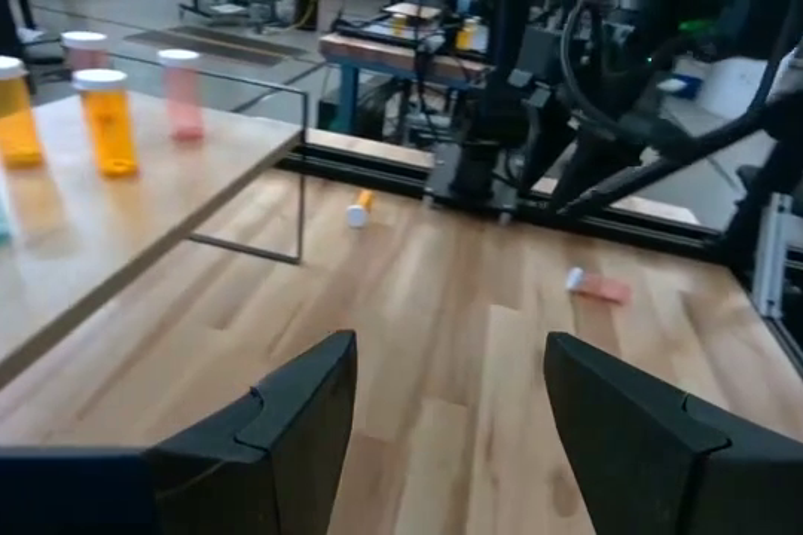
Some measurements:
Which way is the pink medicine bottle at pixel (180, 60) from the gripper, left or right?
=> Left, judging by the image.
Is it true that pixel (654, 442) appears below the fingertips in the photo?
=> Yes.
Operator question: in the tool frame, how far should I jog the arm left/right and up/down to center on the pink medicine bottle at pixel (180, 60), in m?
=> The gripper should go 0.181 m left and 0.081 m up.
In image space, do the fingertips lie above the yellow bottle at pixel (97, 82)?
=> No.
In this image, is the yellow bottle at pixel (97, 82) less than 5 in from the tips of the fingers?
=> no
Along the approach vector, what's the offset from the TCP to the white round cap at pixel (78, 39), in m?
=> 0.285 m in the pointing direction.
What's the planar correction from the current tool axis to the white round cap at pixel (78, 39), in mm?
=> The in-plane displacement from the gripper axis to the white round cap at pixel (78, 39) amounts to 257 mm left and 96 mm up.
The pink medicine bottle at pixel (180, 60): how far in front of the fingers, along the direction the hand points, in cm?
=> About 27.8 cm, forward only.
